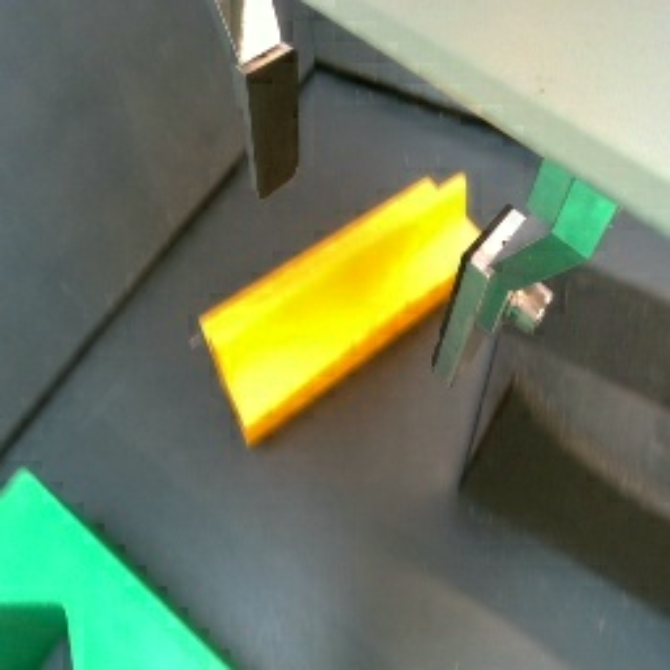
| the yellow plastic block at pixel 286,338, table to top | 5.0 cm |
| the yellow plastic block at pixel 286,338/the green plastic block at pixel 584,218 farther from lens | The yellow plastic block |
